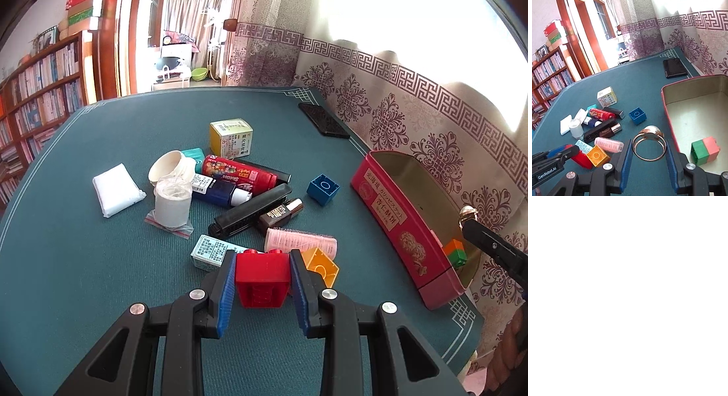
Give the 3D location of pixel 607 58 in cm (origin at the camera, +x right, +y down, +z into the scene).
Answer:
(-53.6, -91.3, 275.4)

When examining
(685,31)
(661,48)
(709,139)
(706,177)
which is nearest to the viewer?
(706,177)

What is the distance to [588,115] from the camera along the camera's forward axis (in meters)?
0.387

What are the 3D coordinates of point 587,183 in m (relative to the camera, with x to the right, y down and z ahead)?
(-0.030, 0.054, 0.064)

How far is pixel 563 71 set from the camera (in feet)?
4.599

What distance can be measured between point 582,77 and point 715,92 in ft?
5.168

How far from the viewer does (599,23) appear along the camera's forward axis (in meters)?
2.658

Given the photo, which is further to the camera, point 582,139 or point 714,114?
point 582,139

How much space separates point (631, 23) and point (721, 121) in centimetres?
59.8

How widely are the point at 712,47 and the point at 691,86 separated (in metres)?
0.119

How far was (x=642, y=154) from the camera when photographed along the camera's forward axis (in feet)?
0.750

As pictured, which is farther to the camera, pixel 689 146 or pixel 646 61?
pixel 646 61

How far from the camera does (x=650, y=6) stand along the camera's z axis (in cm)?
50.3

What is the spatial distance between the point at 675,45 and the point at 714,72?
1.250 ft

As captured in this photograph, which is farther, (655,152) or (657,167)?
(655,152)

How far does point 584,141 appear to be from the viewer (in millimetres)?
301

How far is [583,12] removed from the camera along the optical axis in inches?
76.39

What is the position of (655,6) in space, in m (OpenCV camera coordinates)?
(0.101, -0.458, 0.491)

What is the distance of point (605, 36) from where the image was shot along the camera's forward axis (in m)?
2.943

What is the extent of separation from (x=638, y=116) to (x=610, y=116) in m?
0.076

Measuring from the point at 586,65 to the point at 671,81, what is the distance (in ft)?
4.542

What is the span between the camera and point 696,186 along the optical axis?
0.048m

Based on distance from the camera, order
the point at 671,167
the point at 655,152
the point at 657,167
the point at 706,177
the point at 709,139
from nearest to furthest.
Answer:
the point at 706,177 < the point at 671,167 < the point at 709,139 < the point at 657,167 < the point at 655,152
